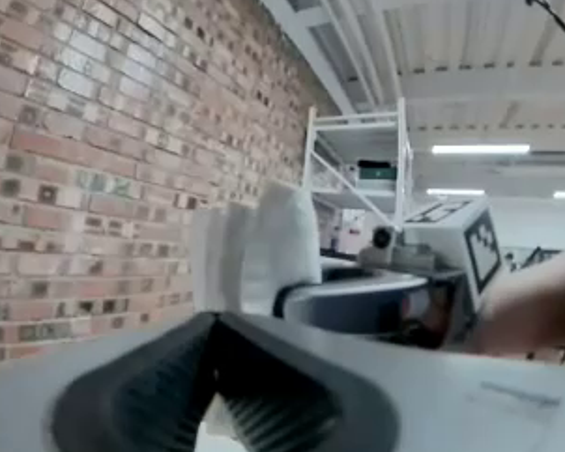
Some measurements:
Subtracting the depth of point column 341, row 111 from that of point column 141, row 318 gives -2.56 metres.
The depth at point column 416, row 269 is 0.20 metres.
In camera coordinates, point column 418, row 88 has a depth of 3.24 metres.
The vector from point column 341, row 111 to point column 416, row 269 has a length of 3.60 metres.
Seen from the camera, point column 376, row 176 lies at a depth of 1.96 metres.
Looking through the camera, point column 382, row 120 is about 2.10 metres away.
